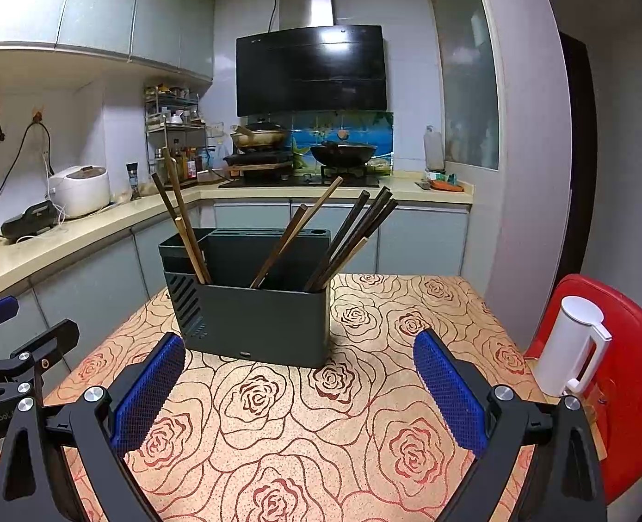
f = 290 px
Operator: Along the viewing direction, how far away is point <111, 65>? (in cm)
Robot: 76.4 centimeters
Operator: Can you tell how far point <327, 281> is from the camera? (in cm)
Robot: 30.5 centimeters
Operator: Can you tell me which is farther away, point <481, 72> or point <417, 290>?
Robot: point <481, 72>
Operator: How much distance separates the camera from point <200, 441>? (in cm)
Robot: 23.3 centimeters
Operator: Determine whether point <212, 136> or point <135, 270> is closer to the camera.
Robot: point <135, 270>
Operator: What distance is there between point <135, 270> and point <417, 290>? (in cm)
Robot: 88.8 centimeters
